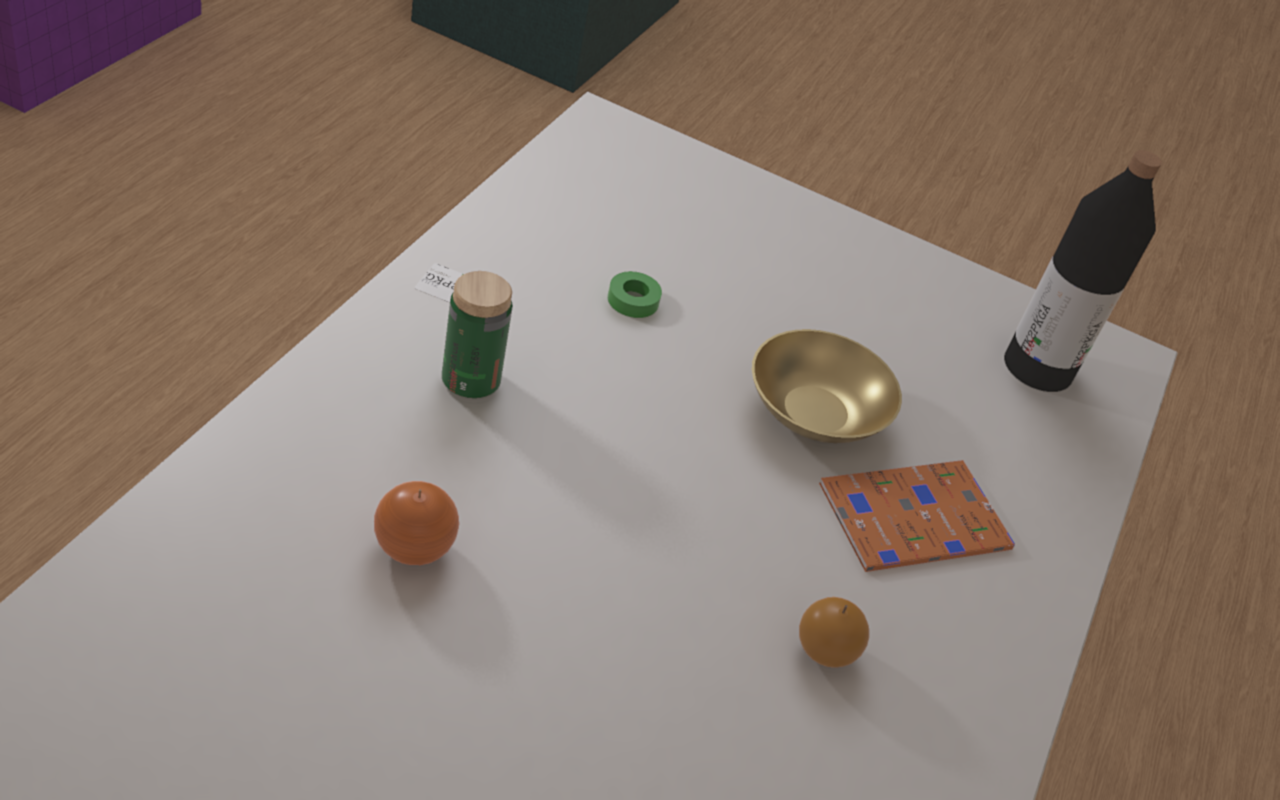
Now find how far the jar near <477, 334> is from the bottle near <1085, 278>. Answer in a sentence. The vector from the bottle near <1085, 278> to the jar near <477, 334> has a length of 0.68 meters.
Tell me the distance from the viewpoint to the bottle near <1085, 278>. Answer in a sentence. From where the picture was taken, the bottle near <1085, 278> is about 1.55 meters away.
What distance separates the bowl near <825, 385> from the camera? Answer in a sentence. The z-distance from the camera to the bowl near <825, 385> is 1.60 meters.
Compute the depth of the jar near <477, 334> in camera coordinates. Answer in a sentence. From the lens, the jar near <477, 334> is about 1.41 meters away.
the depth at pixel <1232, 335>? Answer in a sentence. From the viewpoint of this photo, pixel <1232, 335> is 3.37 meters away.
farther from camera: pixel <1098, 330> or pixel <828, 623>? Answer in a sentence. Comparing pixel <1098, 330> with pixel <828, 623>, the object at greater depth is pixel <1098, 330>.
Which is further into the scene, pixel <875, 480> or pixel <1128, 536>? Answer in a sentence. Comparing how far pixel <875, 480> and pixel <1128, 536> are from the camera, the farther is pixel <1128, 536>.
